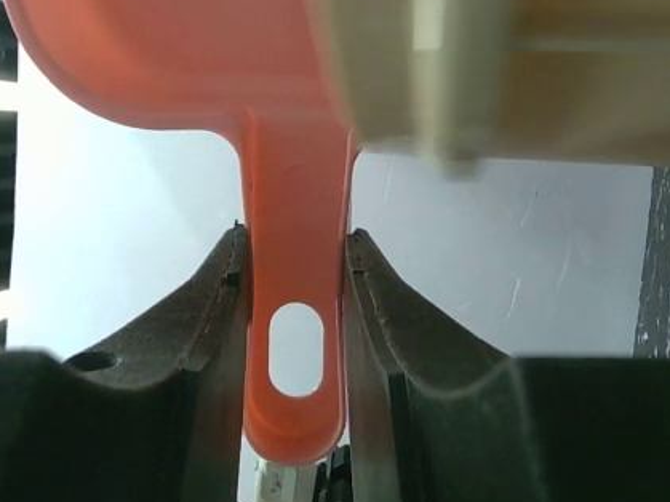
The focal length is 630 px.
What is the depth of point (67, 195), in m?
1.02
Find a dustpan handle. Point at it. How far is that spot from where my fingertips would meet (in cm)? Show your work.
Where the fingertips would meet: at (299, 243), depth ≈ 14.9 cm
Dustpan handle: at (296, 160), depth ≈ 14.2 cm
Ahead = object depth − fingertip depth = 14.2 − 14.9 = -0.7 cm
Right of the fingertips ≈ -0.1 cm
Down from the fingertips ≈ -2.0 cm
Distance = √(ahead² + right² + down²) = √((-0.7)² + (-0.1)² + (-2.0)²) = 2.1 cm
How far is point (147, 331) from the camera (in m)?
0.09
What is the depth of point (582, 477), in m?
0.03
